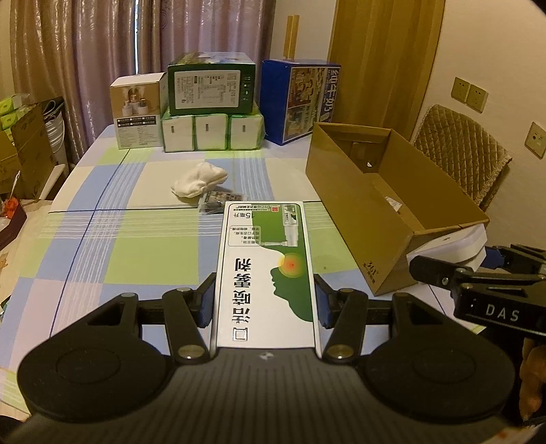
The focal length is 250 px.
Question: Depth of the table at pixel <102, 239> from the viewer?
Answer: around 37.0 centimeters

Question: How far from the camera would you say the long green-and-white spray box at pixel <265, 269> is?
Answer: around 13.5 centimeters

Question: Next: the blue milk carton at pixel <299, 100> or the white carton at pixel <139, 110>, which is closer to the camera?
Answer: the white carton

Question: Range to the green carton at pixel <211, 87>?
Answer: around 51.6 centimeters

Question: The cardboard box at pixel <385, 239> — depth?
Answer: around 31.1 centimeters

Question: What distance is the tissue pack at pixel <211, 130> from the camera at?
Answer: around 58.3 centimeters

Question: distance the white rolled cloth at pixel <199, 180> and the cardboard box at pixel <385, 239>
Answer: around 32.5 centimeters

